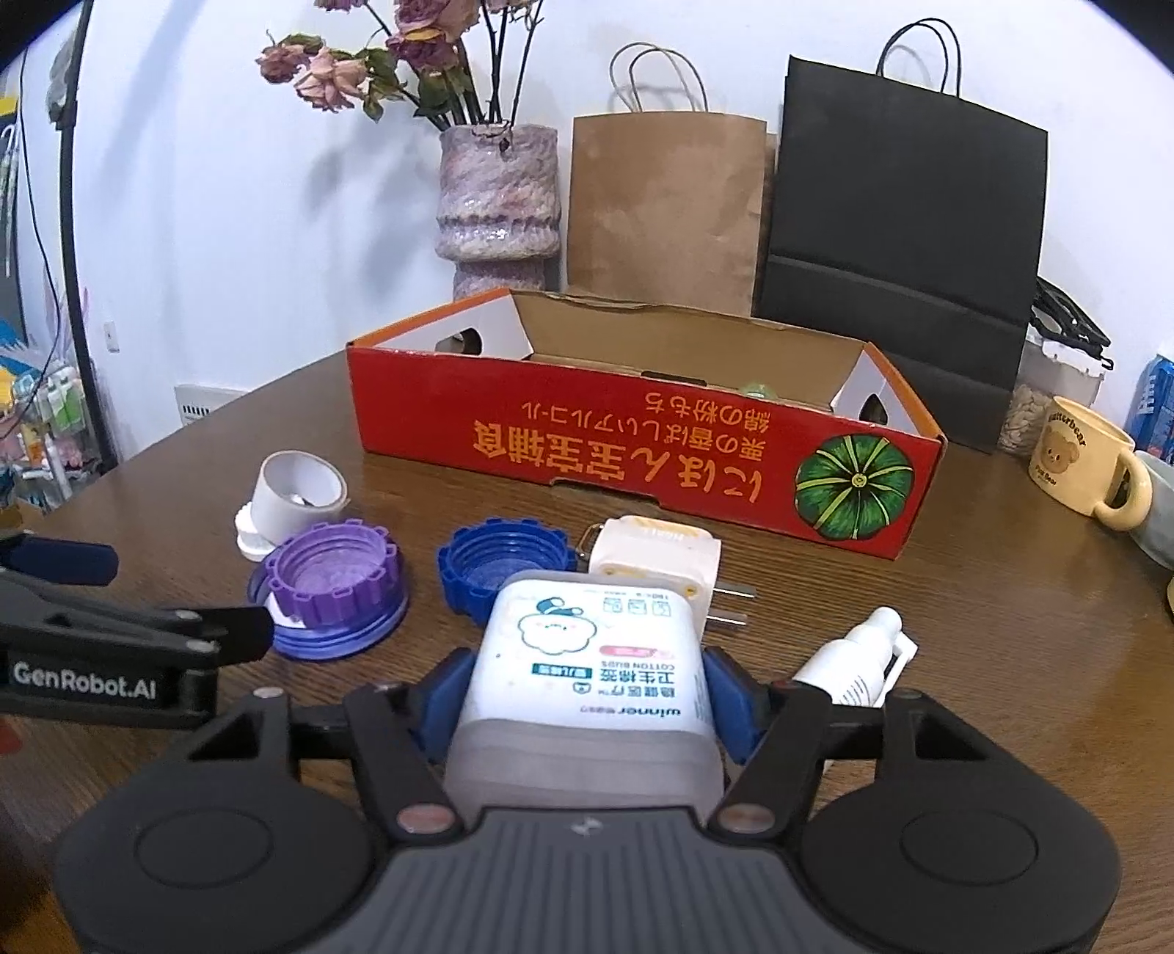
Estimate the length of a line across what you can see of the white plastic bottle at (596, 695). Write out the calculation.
Physical size: about 5.4 cm
Opposite edges: (466, 697), (707, 695)
Size in the image = sqrt((707 - 466)^2 + (697 - 695)^2) = 241 px
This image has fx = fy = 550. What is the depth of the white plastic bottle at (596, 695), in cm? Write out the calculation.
Depth = focal length * physical size / size in the image = 550 * 5.4 / 241 = 12.3 cm
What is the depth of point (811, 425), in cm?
23.0
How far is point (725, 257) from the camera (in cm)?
45.7
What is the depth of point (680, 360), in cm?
45.4
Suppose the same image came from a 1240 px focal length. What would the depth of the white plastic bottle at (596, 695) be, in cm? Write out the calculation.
Depth = focal length * physical size / size in the image = 1240 * 5.4 / 241 = 27.8 cm
